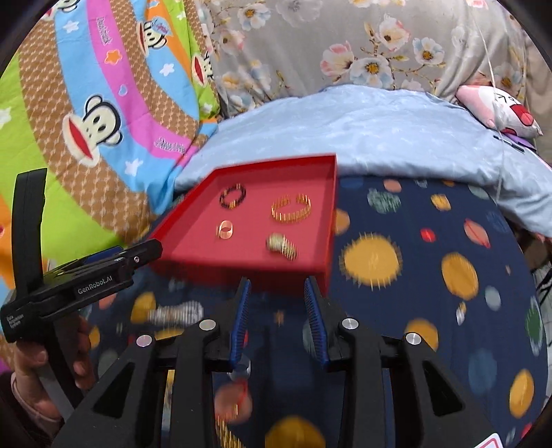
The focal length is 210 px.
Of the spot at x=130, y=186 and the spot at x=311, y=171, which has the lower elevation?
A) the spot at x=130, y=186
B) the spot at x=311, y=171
B)

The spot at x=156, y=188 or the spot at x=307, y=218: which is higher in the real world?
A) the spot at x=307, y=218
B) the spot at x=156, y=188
B)

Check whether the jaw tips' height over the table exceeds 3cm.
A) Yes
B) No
A)

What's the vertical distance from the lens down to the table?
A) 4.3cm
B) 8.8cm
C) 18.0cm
C)

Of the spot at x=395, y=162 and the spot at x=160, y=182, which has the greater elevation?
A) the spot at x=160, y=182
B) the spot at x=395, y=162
A)

